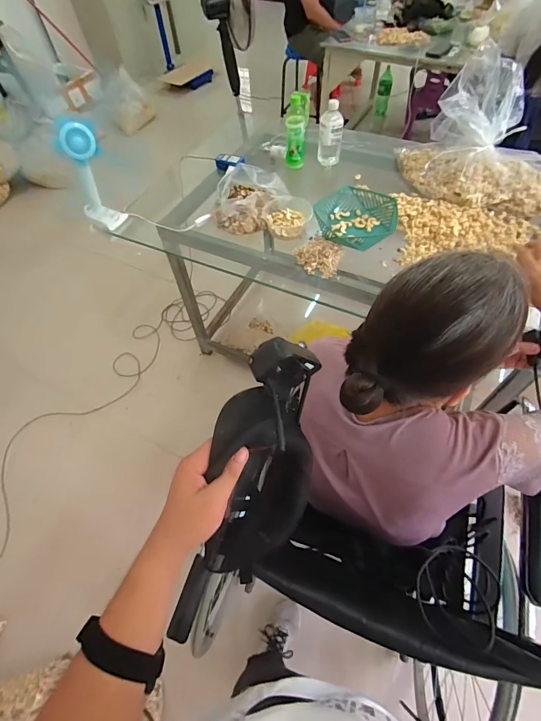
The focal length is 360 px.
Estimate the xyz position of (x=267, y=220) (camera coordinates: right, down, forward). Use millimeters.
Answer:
(-8, -403, 1033)

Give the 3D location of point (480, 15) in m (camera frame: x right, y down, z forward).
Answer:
(1.036, -1.700, 1.764)

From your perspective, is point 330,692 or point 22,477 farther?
point 22,477

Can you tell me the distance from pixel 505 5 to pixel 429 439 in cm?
236.1

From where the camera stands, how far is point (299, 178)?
4.224 ft

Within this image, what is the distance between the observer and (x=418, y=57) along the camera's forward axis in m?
1.733

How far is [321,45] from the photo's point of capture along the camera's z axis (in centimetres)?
189.3

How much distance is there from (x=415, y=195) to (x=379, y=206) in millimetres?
141

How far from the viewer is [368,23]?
1831 millimetres

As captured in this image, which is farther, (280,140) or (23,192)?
(23,192)

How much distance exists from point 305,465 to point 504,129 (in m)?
1.128

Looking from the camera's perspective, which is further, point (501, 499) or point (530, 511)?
point (501, 499)

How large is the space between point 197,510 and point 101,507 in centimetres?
123.0

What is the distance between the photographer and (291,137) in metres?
1.138

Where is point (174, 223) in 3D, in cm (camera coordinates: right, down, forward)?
(-31.8, -45.1, 118.2)

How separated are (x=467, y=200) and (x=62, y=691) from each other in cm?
128.1

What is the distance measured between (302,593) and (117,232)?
106.8 cm

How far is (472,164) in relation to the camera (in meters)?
1.023

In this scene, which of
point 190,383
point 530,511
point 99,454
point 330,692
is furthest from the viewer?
point 190,383

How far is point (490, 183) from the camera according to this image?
40.75 inches

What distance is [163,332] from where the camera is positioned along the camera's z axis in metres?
1.713

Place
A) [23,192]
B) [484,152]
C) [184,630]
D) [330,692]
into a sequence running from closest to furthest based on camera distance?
[330,692] < [184,630] < [484,152] < [23,192]

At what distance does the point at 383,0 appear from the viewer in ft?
6.739
